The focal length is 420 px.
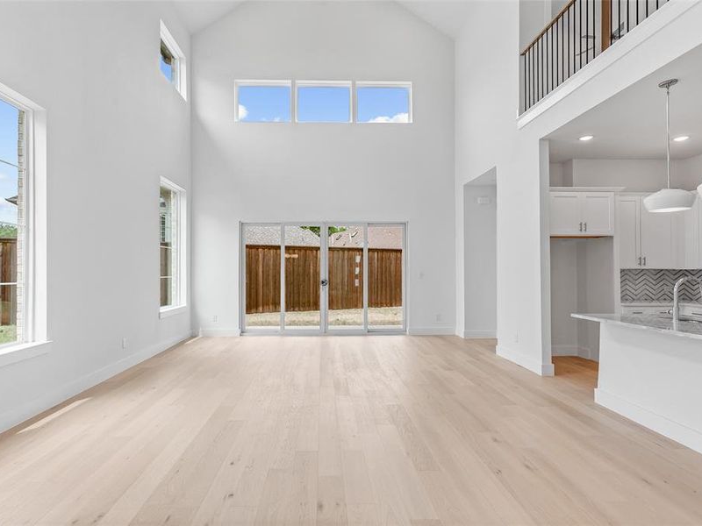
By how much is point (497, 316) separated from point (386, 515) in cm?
517

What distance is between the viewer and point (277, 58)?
298 inches

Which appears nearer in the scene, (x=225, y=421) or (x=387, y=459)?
(x=387, y=459)

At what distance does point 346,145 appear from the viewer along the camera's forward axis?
7.64 metres

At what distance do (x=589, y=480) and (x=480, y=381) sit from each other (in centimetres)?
212

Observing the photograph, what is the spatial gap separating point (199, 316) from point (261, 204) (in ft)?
7.54

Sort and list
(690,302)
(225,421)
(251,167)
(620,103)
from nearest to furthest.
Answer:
(225,421) → (620,103) → (690,302) → (251,167)

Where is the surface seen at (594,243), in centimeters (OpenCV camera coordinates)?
(324, -26, 574)

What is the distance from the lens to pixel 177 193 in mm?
7050

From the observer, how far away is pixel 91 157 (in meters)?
4.16

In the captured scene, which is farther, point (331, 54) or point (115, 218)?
point (331, 54)

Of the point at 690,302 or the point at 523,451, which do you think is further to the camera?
the point at 690,302

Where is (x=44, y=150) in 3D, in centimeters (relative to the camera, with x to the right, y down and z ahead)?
(-261, -96, 347)

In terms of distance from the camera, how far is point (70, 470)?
95.2 inches

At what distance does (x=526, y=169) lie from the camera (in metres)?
5.27

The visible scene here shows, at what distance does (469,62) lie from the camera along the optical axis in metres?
7.15

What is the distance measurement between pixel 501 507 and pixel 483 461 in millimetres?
503

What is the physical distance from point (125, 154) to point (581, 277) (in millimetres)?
6136

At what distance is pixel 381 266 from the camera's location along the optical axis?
7.78 metres

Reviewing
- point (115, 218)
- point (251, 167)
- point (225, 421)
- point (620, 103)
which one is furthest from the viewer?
point (251, 167)

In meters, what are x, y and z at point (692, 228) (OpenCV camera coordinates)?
(4.23, -0.43, 5.38)

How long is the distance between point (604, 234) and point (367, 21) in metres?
5.47

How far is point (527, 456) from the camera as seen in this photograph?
2710 mm
